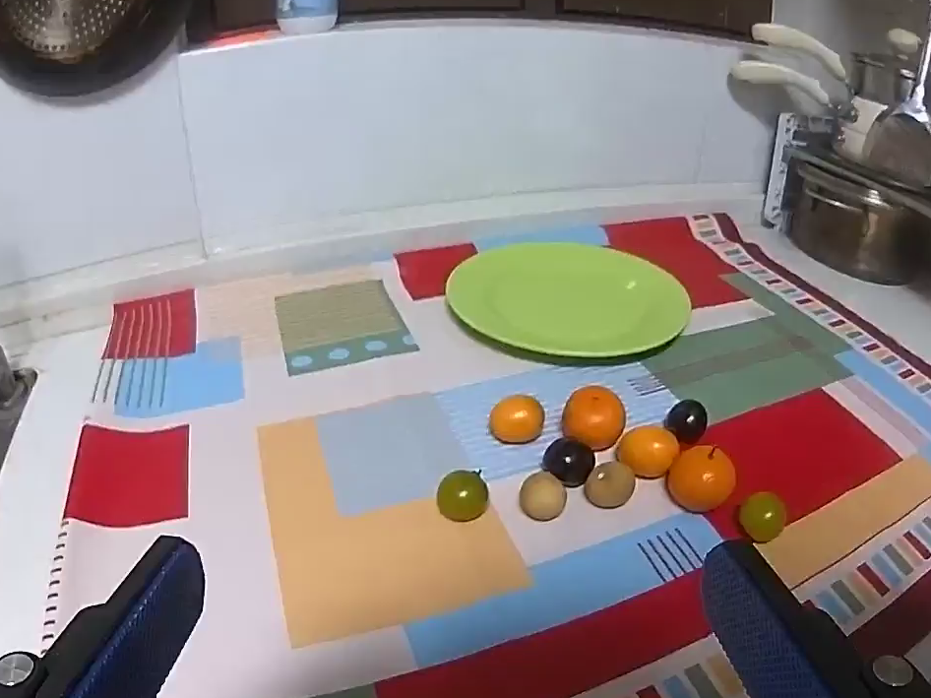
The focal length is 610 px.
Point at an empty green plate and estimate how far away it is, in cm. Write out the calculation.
Pixel: (569, 298)
Edges: (445, 282), (690, 318)
Apparent size = sqrt((690 - 445)^2 + (318 - 282)^2) = 248 px
Real size ≈ 22.3 cm
Depth = focal length * real size / apparent size = 610 * 22.3 / 248 = 54.9 cm
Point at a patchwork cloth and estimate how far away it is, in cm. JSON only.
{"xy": [362, 569], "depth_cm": 30.7}
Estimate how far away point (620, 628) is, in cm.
27.2
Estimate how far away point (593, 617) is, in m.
0.279
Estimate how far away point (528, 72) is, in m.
0.573
